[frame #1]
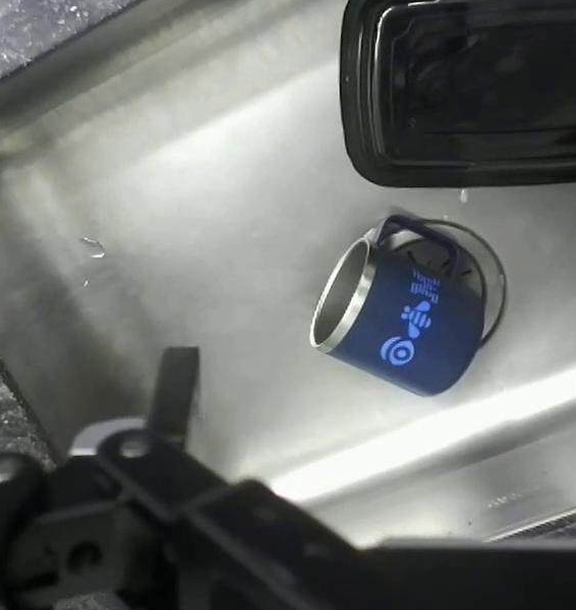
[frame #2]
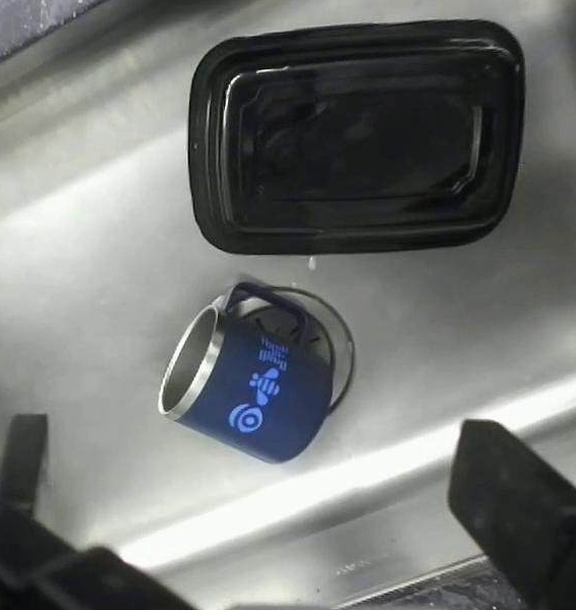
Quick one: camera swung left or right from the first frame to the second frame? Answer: right
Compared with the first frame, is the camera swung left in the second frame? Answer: no
